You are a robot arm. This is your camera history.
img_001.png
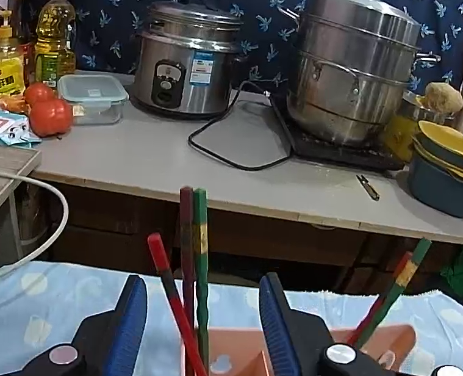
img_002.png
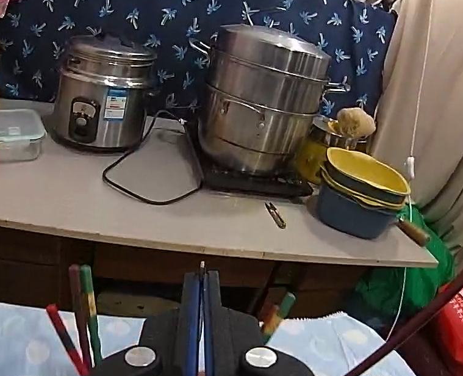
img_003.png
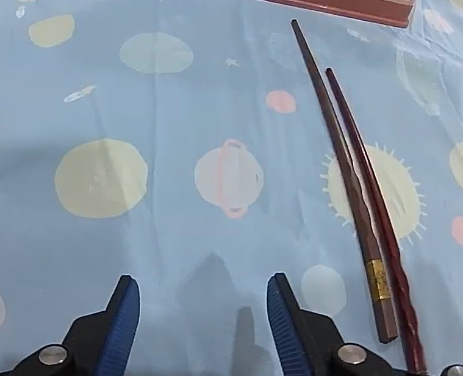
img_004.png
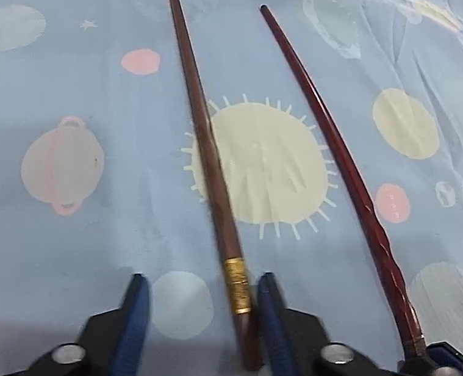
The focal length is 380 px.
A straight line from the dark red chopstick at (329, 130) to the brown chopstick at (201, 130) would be 0.062m long.
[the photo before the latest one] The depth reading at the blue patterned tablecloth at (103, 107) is 0.200m.
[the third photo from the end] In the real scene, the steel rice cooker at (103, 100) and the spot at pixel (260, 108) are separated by 0.354m, point to point.
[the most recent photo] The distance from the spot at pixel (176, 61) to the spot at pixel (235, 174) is 0.070m.
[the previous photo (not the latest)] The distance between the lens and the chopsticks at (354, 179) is 0.200m.
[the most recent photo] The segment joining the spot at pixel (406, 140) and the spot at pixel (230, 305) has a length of 0.129m.
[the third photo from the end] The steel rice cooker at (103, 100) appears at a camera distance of 0.801m.
